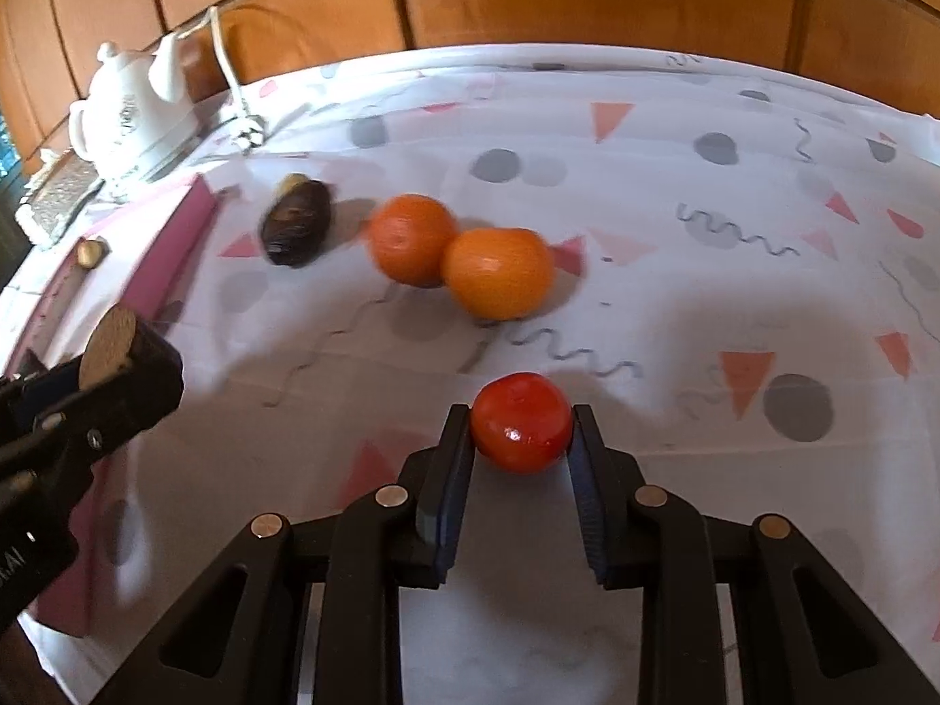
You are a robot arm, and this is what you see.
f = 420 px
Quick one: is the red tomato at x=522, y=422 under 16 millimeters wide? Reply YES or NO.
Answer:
NO.
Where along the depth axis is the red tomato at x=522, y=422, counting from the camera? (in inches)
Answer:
4.1 inches.
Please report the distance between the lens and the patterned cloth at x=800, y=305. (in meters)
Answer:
0.158 meters.
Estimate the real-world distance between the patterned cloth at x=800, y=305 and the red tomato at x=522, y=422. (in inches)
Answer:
5.5 inches.
